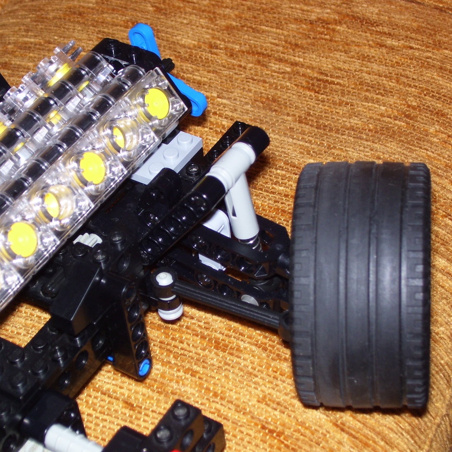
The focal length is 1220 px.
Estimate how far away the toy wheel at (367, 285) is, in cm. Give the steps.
Edges: (359, 161), (359, 408)
Real size ≈ 6.9 cm
Apparent size = 408 - 161 = 247 px
Distance from the camera = focal length * real size / apparent size = 1220 * 6.9 / 247 = 34.1 cm
